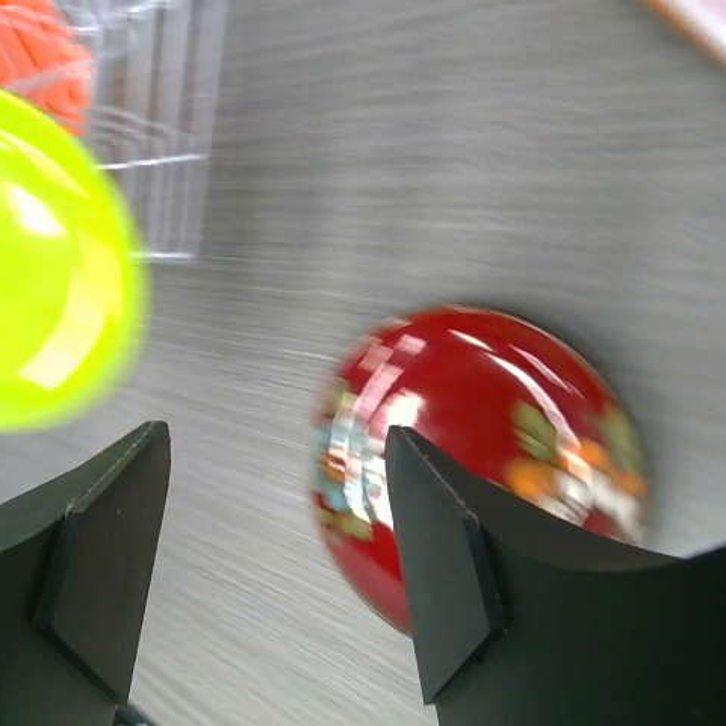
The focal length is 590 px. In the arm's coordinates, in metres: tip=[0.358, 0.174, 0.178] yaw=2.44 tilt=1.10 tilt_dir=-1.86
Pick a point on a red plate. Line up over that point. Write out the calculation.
Red plate: at (489, 439)
Spot straight below the gripper: (487, 423)
Gap right in the image ≈ -0.001 m
Gap up in the image ≈ -0.007 m
Image right, in the arm's axes = (cos(yaw), sin(yaw)) = (cos(2.44), sin(2.44)) = (-0.764, 0.645)
Image up, in the arm's axes = (-sin(yaw), cos(yaw)) = (-0.645, -0.764)
Move = gap right × image right + gap up × image up = -0.001 × (-0.764, 0.645) + (-0.007) × (-0.645, -0.764) = (0.005, 0.005) m
Goal = tip + move = (0.358, 0.174) + (0.005, 0.005) = (0.363, 0.179) m
Length of the move = √(0.005² + 0.005²) = 0.007 m
Lined up before moving (within 0.02 m)? 0.007 < 0.02, so yes
